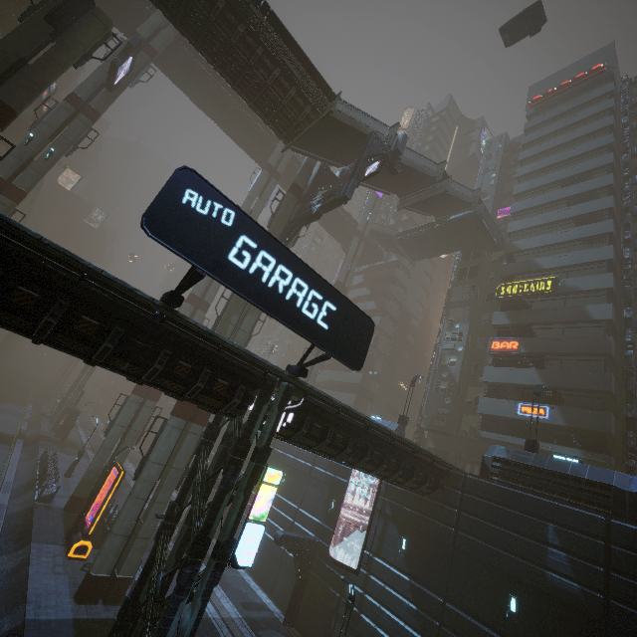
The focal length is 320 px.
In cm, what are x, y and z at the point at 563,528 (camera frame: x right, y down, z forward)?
(1092, 932, 1417)

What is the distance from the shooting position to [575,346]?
2583 cm

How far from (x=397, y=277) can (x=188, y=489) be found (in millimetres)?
43760

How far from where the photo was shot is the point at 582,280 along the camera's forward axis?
28.0 meters

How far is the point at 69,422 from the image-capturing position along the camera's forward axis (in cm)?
4331

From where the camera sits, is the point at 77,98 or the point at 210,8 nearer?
the point at 210,8

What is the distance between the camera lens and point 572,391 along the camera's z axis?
24750 mm

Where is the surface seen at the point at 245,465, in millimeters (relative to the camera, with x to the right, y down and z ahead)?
(-7458, 14966, 32469)

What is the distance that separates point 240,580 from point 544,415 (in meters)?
26.3

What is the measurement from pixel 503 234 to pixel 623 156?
1242 cm

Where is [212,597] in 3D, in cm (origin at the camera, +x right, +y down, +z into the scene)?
(-665, 1752, 1998)

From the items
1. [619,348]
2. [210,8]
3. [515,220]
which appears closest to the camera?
[210,8]

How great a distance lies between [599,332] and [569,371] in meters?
4.01

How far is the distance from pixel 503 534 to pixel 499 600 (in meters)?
2.64

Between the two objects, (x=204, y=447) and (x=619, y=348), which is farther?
(x=619, y=348)

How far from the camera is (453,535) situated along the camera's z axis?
16875 mm

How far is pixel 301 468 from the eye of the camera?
87.6ft

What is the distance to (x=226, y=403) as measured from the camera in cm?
1049

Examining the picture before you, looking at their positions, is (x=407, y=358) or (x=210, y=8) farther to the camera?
(x=407, y=358)

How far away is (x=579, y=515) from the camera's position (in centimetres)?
1398

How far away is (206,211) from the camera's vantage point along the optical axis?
7758 mm

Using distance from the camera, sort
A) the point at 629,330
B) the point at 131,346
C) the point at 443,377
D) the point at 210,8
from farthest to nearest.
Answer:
1. the point at 443,377
2. the point at 629,330
3. the point at 210,8
4. the point at 131,346

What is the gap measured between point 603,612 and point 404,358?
125ft
